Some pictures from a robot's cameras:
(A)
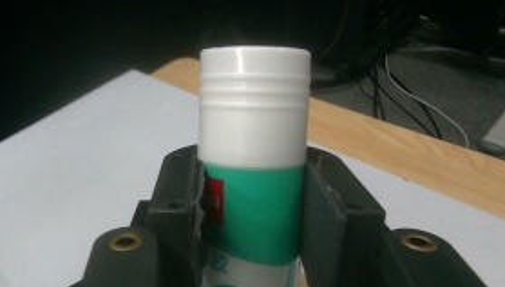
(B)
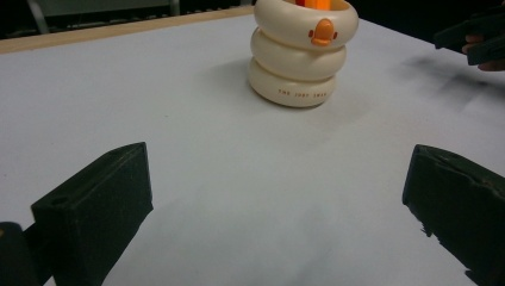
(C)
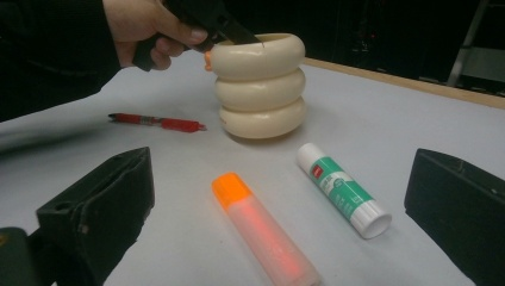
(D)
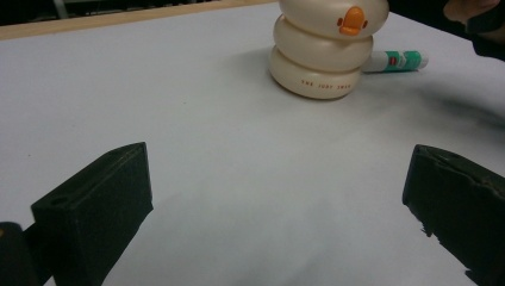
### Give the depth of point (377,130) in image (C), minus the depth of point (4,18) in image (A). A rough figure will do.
-37 cm

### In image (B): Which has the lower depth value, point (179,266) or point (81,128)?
point (179,266)

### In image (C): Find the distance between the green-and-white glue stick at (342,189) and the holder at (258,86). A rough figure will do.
12 cm

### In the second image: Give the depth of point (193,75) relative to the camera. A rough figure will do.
31 cm

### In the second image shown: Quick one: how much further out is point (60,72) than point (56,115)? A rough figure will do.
5 cm

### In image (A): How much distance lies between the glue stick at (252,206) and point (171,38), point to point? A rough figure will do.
126 cm

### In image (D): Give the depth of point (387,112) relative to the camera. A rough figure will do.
28 cm

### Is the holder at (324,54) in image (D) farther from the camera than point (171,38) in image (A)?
no

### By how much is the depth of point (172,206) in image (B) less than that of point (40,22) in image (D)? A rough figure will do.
19 cm

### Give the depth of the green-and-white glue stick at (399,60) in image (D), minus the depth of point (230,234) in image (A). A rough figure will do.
26 cm

